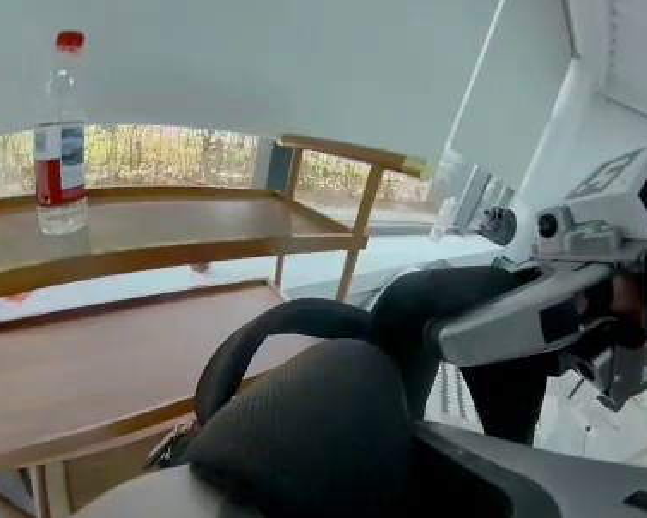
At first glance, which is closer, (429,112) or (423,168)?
(423,168)

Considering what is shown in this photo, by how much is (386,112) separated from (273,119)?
468 mm

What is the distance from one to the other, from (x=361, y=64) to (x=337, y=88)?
0.128 m

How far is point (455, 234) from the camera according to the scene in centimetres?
213.3

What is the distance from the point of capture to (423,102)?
3.334ft

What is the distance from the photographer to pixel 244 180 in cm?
89.9

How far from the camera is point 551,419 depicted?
0.890 meters

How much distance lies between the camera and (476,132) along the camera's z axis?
1.363m

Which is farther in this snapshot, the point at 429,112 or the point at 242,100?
the point at 429,112

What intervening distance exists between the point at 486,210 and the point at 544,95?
1.308 meters

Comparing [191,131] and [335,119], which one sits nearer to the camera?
[191,131]

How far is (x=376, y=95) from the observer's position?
884mm

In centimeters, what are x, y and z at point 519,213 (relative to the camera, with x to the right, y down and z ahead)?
(223.1, -60.2, 247.5)

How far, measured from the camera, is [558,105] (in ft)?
6.367

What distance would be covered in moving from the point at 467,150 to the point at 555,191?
289.3cm

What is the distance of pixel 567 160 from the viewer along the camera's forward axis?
2659 millimetres

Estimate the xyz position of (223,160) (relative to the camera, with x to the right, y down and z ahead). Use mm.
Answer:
(-324, -317, 826)

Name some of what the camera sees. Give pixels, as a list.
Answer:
- low window strip (175, 158)
- two-tier wooden shelf (141, 247)
- red-capped water bottle (62, 138)
- white blind (261, 18)
